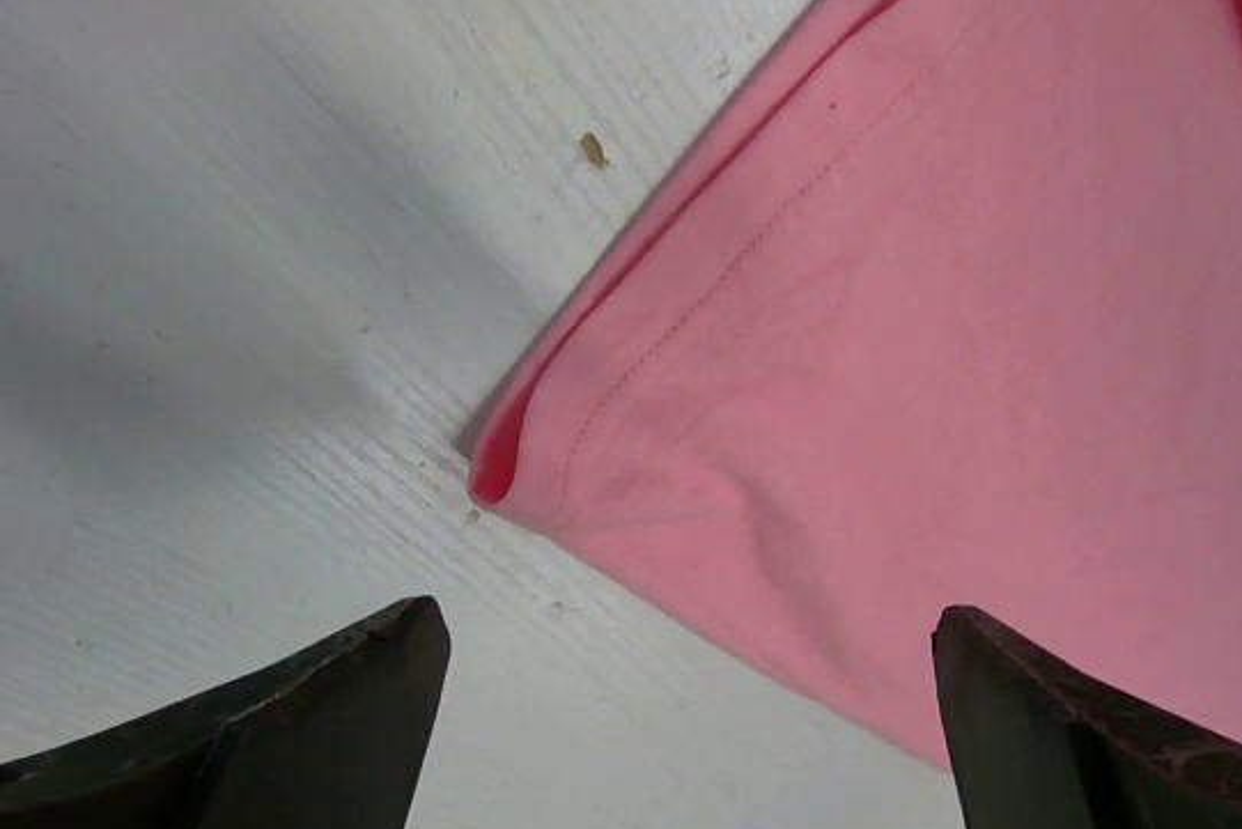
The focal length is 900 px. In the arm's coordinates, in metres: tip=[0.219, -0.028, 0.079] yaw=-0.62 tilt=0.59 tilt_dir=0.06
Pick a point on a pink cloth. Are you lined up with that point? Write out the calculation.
Pink cloth: at (972, 320)
Spot straight below the gripper: (571, 475)
Gap right in the picture ≈ 0.109 m
Gap up in the picture ≈ 0.018 m
Picture right, in the arm's axes = (cos(yaw), sin(yaw)) = (cos(-0.62), sin(-0.62)) = (0.814, -0.581)
Picture up, in the arm's axes = (-sin(yaw), cos(yaw)) = (0.581, 0.814)
Move = gap right * picture right + gap up * picture up = 0.109 * (0.814, -0.581) + 0.018 * (0.581, 0.814) = (0.099, -0.049) m
New position = tip + move = (0.219, -0.028) + (0.099, -0.049) = (0.318, -0.077) m
Length of the move = sqrt(0.099^2 + (-0.049)^2) = 0.110 m
Lined up (within 0.02 m)? 0.110 >= 0.02, so no
